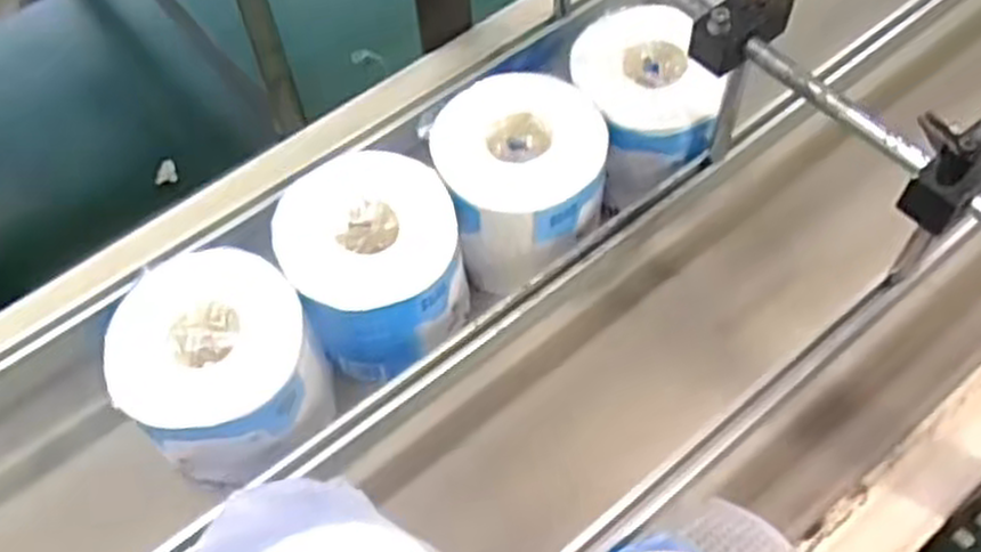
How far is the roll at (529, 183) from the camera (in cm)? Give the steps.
Endpoints: (510, 72), (510, 293)
Physical size ≈ 14.7 cm
Size in the image = 293 - 72 = 221 px
Focal length ≈ 910 px
Depth = focal length · physical size / size in the image = 910 · 14.7 / 221 = 60.5 cm
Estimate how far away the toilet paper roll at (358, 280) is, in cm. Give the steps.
Endpoints: (327, 163), (429, 352)
Physical size ≈ 13.9 cm
Size in the image = √((429 - 327)² + (352 - 163)²) = 215 px
Depth = focal length · physical size / size in the image = 910 · 13.9 / 215 = 58.8 cm
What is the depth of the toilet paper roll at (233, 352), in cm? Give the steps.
Endpoints: (146, 271), (280, 457)
Physical size ≈ 13.9 cm
Size in the image = √((280 - 146)² + (457 - 271)²) = 229 px
Depth = focal length · physical size / size in the image = 910 · 13.9 / 229 = 55.2 cm
